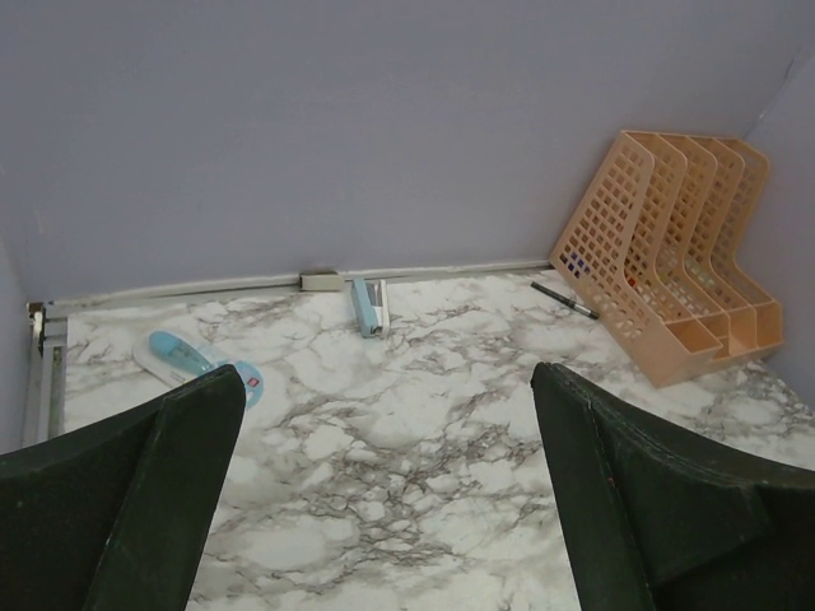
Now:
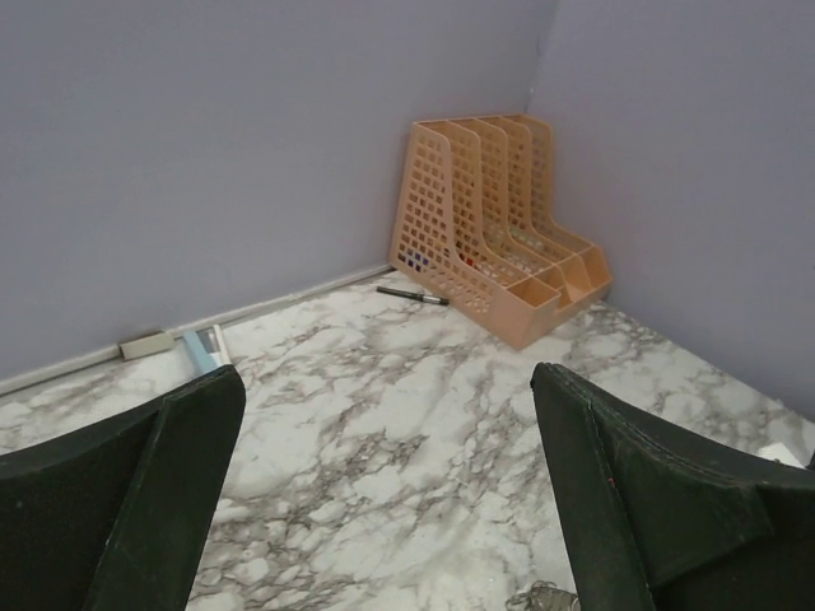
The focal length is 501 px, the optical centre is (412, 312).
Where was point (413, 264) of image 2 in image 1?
[573, 268]
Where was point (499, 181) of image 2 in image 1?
[691, 208]
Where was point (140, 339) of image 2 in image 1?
[317, 275]
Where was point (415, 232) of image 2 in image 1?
[586, 238]
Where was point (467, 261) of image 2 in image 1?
[629, 281]
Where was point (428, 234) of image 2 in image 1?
[599, 245]
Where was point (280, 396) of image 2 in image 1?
[423, 363]
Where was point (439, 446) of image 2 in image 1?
hidden
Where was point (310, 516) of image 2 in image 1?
[426, 481]
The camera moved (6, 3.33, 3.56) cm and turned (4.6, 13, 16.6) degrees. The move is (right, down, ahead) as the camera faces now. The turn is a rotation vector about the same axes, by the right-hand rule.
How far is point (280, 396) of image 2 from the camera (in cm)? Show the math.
In image 1: (423, 363)
Lens distortion: small
Corrected for the turn = (423, 363) rotated by (-4.6, -13, -16.6) degrees = (330, 416)
Shift in x = 330 - 280 = 50 px
Pixels from centre = 330 - 412 = -82 px
Depth = (focal length * move right - pixels from centre * move ahead) / shift = (501 * 6 - (-82) * 3.56) / 50 = (3006 - (-291.92)) / 50 = 3297.92 / 50 = 66.0 cm
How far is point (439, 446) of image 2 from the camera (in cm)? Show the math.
In image 1: hidden, so can't triangulate
Estimated depth: about 63.7 cm
